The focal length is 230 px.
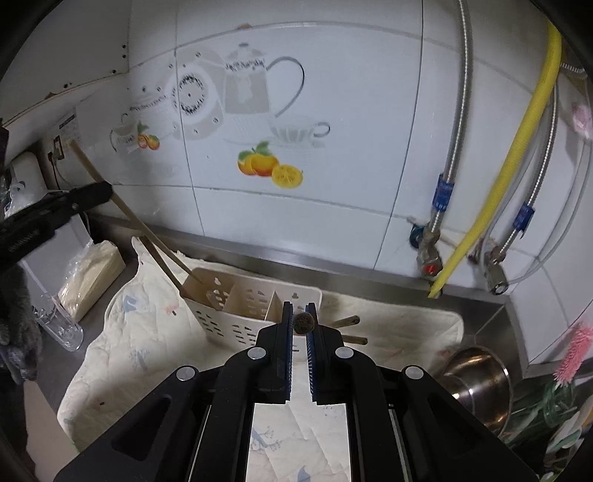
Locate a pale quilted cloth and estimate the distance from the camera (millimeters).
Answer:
(129, 334), 370 millimeters

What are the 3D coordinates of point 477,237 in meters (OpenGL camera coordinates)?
(0.263, 0.021, -0.253)

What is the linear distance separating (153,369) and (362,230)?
0.445 meters

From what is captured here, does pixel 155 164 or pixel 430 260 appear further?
pixel 155 164

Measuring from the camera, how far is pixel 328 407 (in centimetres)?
30.1

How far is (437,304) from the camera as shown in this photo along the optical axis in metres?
0.355

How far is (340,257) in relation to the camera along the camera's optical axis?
1.256 ft

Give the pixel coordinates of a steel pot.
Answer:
(478, 375)

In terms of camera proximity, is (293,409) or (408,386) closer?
(408,386)

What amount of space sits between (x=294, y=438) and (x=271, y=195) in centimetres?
37.9

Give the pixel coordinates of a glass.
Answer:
[63, 326]

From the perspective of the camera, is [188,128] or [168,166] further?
[168,166]

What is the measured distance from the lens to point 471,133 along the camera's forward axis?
7.44 inches

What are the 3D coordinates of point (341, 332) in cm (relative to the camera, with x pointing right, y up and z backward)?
(8.6, -14.9, -40.2)

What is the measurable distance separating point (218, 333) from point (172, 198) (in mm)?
270

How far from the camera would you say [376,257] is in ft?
1.186

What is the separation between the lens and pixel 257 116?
0.260m

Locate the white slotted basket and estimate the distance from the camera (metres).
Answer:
(237, 308), 0.344 metres

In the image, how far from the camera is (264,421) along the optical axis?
0.925 feet

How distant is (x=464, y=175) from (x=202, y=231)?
464mm

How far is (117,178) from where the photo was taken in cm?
40.0
